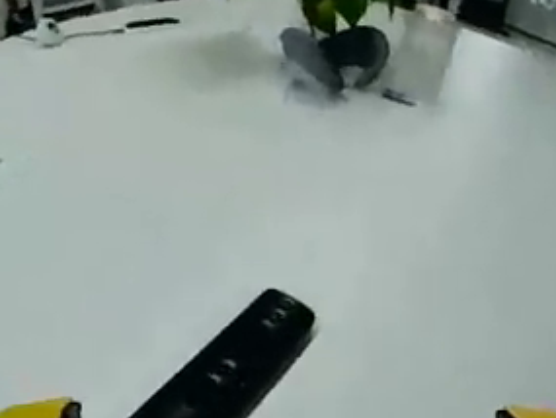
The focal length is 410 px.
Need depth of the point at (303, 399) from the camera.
Roughly 20.8 centimeters

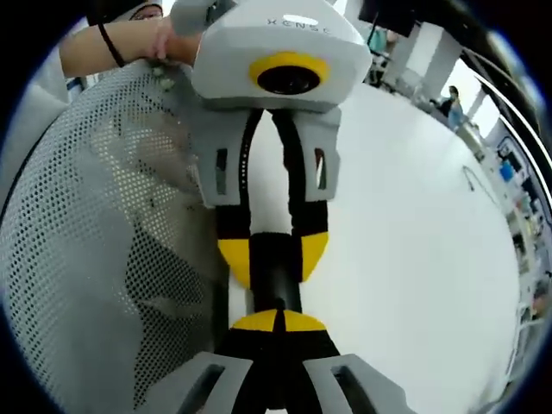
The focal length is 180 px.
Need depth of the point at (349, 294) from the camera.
Roughly 14.8 centimeters

